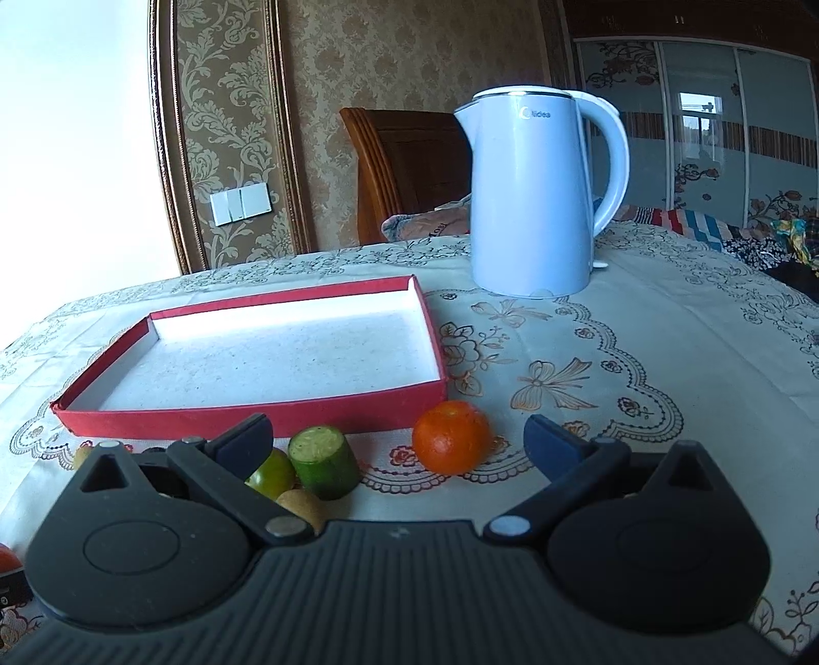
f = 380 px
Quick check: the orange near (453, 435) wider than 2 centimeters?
Yes

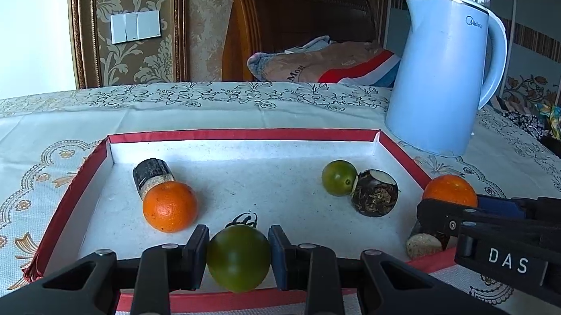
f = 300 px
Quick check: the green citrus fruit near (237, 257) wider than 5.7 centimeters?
No

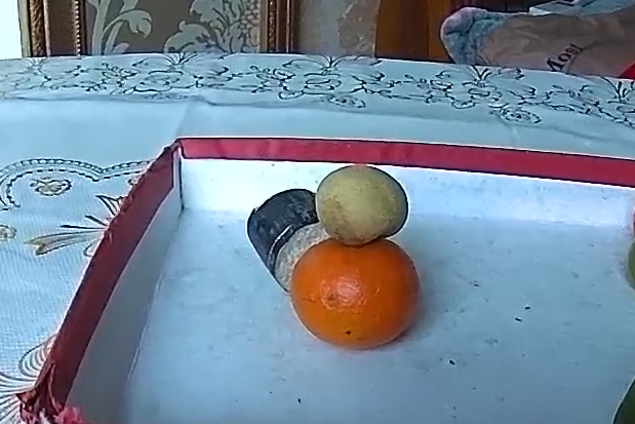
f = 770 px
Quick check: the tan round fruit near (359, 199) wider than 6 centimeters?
No

